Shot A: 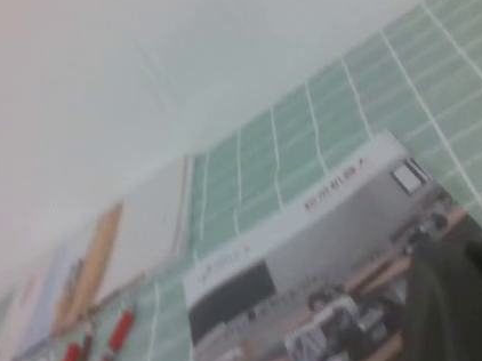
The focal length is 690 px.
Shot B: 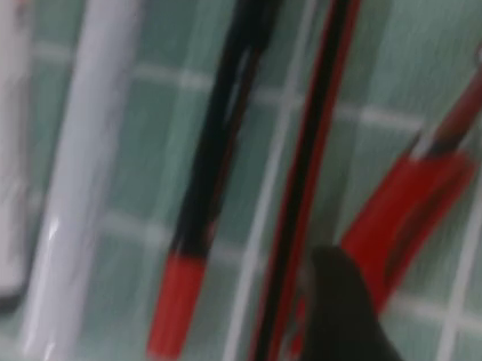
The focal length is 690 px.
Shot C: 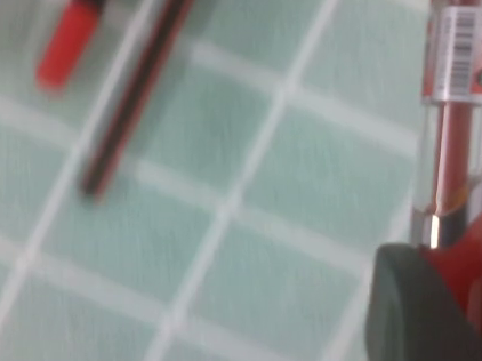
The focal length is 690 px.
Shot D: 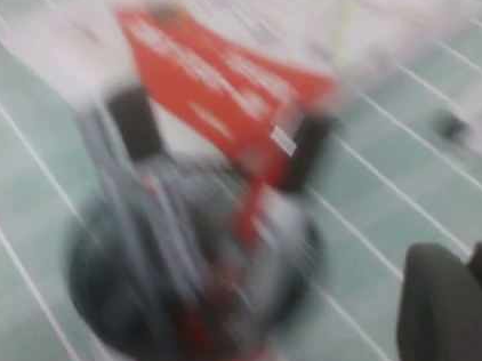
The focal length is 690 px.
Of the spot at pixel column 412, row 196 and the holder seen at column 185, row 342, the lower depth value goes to the holder seen at column 185, row 342.
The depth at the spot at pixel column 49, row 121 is 41.3 centimeters.
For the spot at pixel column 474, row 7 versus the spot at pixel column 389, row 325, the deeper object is the spot at pixel column 474, row 7.
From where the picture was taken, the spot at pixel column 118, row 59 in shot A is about 75.7 centimeters away.
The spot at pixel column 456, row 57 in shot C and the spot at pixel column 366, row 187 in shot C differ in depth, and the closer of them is the spot at pixel column 456, row 57 in shot C.
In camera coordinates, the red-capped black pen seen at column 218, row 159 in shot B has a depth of 17.0 centimeters.
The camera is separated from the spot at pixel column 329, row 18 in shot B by 17.0 centimeters.
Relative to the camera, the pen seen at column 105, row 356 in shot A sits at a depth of 61.8 centimeters.
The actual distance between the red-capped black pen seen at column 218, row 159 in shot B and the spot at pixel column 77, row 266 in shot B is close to 4.7 centimeters.
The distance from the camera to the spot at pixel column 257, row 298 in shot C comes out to 21.5 centimeters.
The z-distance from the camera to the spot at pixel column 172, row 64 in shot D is 44.4 centimeters.
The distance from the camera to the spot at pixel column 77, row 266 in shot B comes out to 17.6 centimeters.
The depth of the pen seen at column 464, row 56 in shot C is 11.3 centimeters.
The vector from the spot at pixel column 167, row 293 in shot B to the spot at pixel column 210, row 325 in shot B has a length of 1.6 centimeters.
